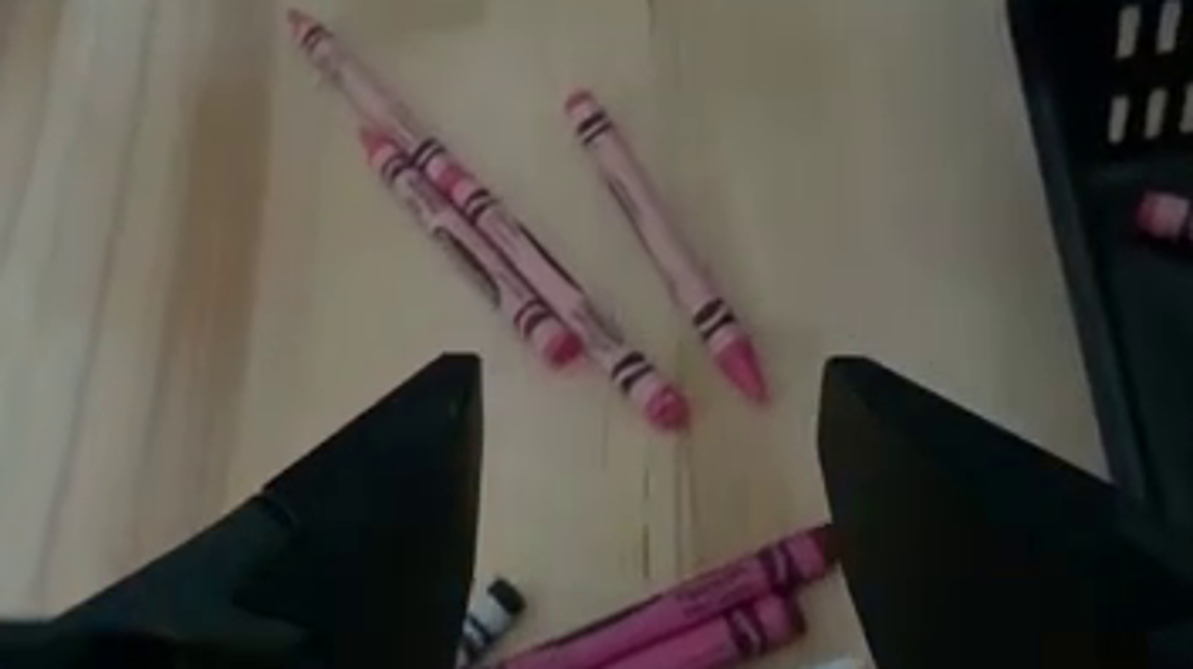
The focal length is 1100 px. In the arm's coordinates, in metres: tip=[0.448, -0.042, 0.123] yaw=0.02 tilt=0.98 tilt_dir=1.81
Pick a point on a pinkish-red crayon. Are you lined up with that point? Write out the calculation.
Pinkish-red crayon: at (762, 623)
Going straight down, the gripper lands at: (810, 662)
Gap right in the picture ≈ -0.008 m
Gap up in the picture ≈ 0.007 m
Picture right, in the arm's axes = (cos(yaw), sin(yaw)) = (cos(0.02), sin(0.02)) = (1.000, 0.020)
Picture up, in the arm's axes = (-sin(yaw), cos(yaw)) = (-0.020, 1.000)
Move = gap right × picture right + gap up × picture up = -0.008 × (1.000, 0.020) + 0.007 × (-0.020, 1.000) = (-0.008, 0.007) m
Goal = tip + move = (0.448, -0.042) + (-0.008, 0.007) = (0.440, -0.035) m
Distance to move = √((-0.008)² + 0.007²) = 0.011 m
Lined up (within 0.02 m)? 0.011 < 0.02, so yes
